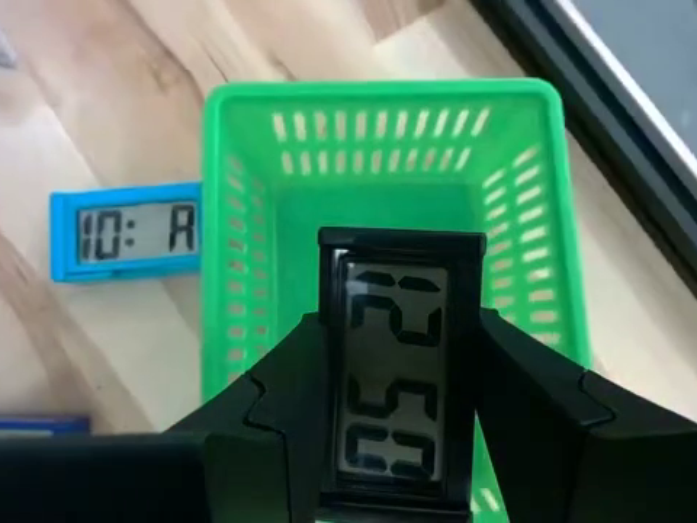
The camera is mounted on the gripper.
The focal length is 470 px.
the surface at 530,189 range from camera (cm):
16
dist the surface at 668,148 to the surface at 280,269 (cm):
17
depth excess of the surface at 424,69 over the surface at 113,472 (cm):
17
